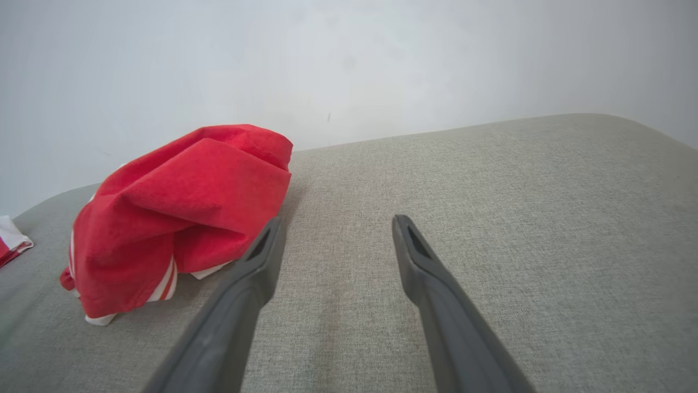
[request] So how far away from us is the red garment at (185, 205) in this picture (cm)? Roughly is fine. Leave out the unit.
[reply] 15
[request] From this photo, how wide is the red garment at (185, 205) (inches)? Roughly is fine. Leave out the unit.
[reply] 3
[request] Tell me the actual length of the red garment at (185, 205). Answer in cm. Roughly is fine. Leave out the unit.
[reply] 21
